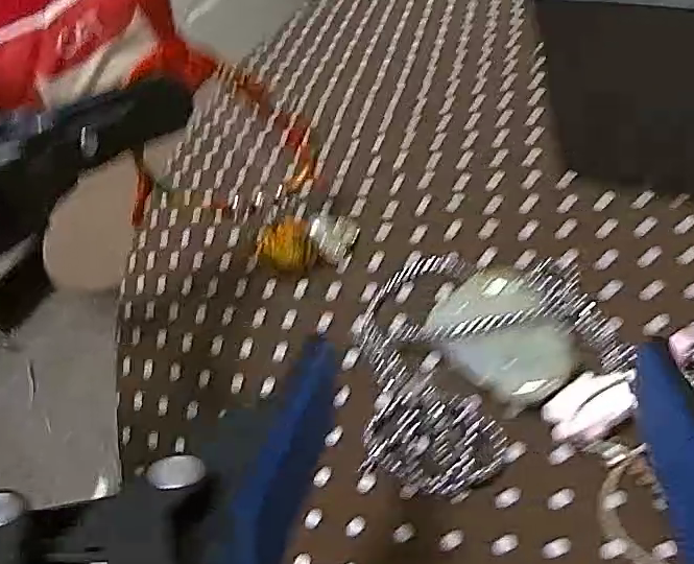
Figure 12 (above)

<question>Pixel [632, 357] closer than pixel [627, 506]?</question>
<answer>nope</answer>
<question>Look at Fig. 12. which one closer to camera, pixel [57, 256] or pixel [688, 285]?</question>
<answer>pixel [688, 285]</answer>
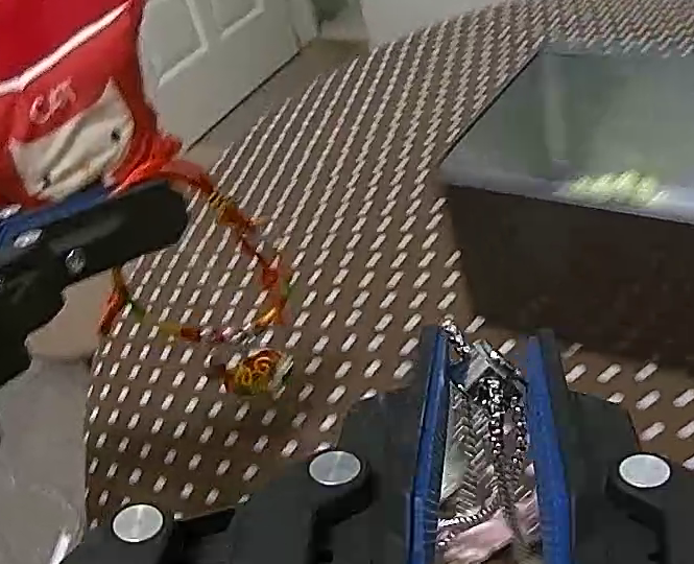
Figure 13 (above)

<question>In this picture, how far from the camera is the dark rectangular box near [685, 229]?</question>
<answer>148mm</answer>
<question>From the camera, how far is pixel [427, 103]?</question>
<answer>359mm</answer>
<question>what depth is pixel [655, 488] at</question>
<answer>70mm</answer>
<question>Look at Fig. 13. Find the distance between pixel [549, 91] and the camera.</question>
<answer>241mm</answer>
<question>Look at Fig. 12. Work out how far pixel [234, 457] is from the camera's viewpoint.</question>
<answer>88mm</answer>
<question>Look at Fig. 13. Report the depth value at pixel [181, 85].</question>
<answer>1936mm</answer>
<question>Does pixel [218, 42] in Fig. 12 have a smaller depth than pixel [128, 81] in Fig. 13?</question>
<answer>nope</answer>
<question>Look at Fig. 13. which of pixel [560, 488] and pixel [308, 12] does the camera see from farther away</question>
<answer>pixel [308, 12]</answer>
